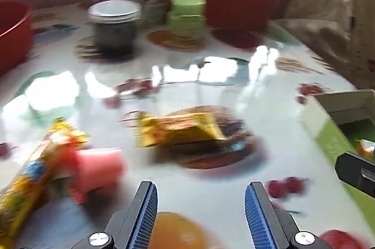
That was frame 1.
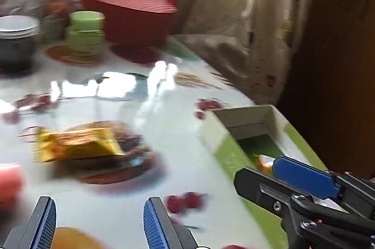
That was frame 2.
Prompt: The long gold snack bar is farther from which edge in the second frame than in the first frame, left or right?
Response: Right.

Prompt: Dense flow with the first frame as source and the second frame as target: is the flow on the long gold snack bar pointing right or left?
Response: Left.

